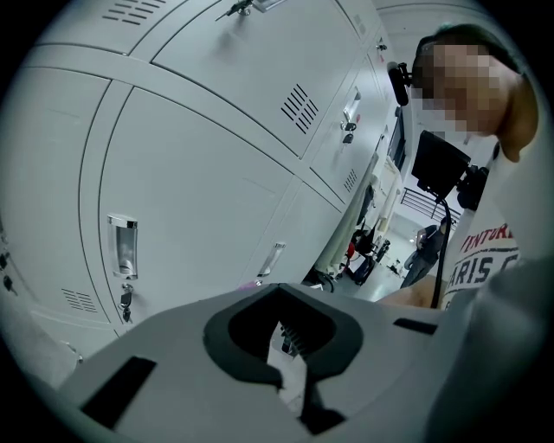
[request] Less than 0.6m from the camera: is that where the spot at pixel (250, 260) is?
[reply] yep
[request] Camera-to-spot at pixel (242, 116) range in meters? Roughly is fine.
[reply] 0.14
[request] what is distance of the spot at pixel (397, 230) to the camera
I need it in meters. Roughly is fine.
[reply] 4.54
